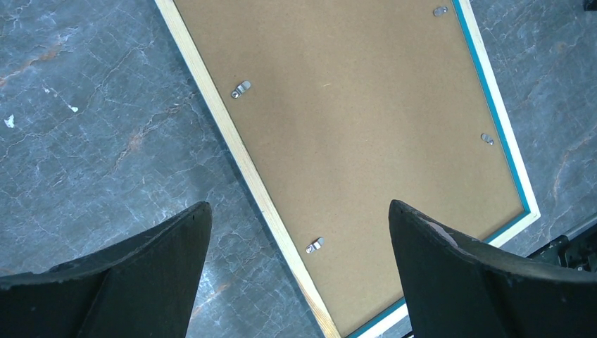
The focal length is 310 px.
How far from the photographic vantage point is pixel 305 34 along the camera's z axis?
0.319m

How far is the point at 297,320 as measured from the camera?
33.8cm

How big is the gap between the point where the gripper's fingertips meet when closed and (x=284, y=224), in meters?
0.177

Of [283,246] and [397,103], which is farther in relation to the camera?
[397,103]

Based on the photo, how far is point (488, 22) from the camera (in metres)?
0.401

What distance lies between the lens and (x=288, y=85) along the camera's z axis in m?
0.316

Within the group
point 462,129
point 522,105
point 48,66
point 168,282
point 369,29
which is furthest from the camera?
point 522,105

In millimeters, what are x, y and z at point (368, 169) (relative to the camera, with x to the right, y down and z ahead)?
(74, -1, 346)

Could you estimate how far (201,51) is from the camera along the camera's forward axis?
0.290m

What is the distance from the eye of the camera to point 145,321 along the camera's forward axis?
86 millimetres

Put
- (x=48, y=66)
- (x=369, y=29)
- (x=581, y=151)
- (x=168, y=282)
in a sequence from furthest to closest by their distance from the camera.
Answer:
(x=581, y=151), (x=369, y=29), (x=48, y=66), (x=168, y=282)

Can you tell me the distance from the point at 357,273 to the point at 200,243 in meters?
0.255

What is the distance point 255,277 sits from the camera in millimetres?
323

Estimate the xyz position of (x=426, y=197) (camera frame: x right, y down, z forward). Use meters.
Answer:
(0.150, 0.034, 0.371)

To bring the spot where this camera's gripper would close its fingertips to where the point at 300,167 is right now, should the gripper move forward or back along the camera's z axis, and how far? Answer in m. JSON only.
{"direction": "forward", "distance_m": 0.174}

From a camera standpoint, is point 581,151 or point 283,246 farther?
point 581,151

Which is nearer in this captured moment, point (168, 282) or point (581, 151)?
point (168, 282)

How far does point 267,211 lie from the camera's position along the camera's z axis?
1.003ft

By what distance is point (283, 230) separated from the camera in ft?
1.022

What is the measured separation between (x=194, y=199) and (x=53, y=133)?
133 mm

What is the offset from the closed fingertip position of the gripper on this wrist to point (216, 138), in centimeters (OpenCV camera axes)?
(-8.5, -5.0, 15.7)

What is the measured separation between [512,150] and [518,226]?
103 mm

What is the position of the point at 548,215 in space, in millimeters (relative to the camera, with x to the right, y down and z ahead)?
(363, 67, 447)

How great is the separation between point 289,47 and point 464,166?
26.1cm

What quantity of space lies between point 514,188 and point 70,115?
0.523 metres

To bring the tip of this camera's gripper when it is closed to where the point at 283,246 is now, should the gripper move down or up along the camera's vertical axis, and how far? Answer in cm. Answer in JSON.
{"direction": "down", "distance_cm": 5.9}
